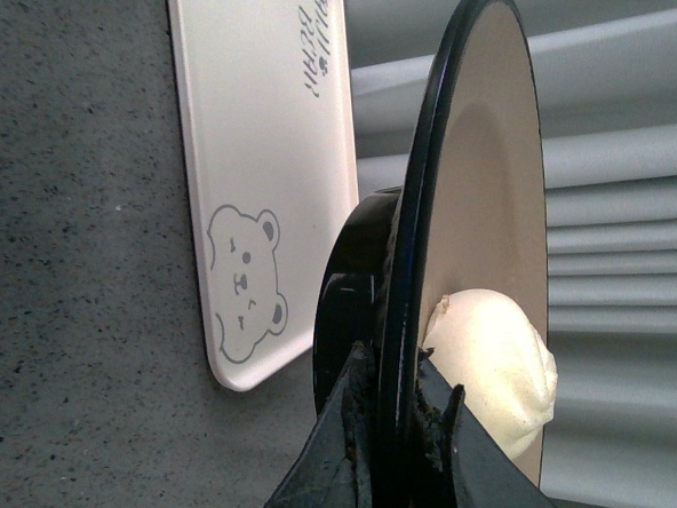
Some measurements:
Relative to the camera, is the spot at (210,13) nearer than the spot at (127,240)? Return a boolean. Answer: false
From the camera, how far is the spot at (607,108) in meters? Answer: 0.445 m
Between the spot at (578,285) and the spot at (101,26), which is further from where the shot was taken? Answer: the spot at (578,285)
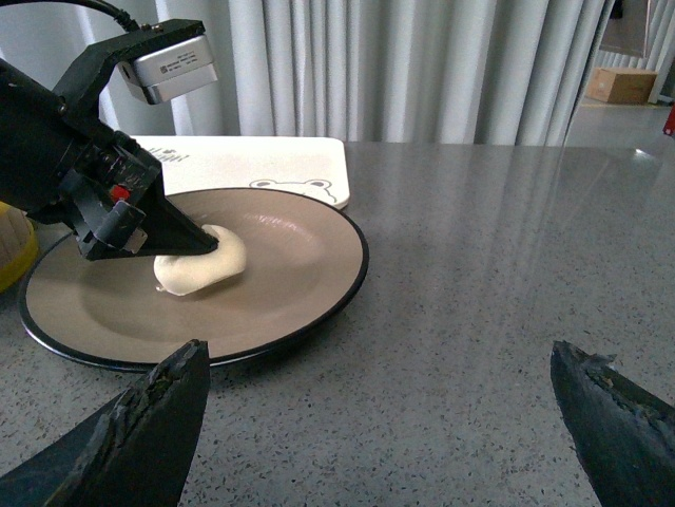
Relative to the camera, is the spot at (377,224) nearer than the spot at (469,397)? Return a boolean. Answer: false
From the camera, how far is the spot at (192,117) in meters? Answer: 0.694 m
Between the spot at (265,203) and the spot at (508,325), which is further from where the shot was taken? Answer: the spot at (265,203)
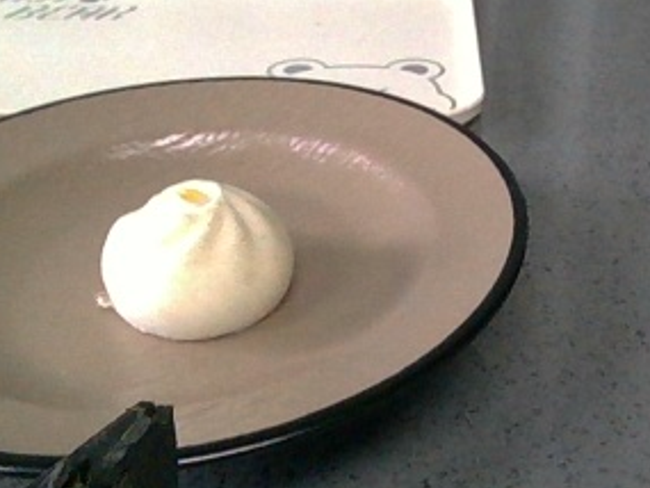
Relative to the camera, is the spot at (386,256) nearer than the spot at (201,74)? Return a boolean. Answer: true
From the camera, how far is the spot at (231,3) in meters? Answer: 0.661 m
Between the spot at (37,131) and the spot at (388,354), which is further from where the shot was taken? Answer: the spot at (37,131)
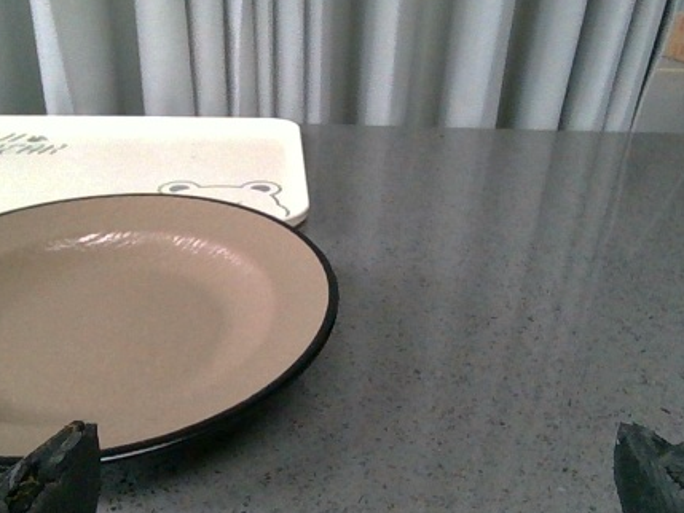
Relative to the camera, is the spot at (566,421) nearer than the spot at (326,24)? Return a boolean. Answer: true
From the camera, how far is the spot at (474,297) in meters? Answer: 0.397 m
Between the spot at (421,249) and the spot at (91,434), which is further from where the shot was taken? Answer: the spot at (421,249)
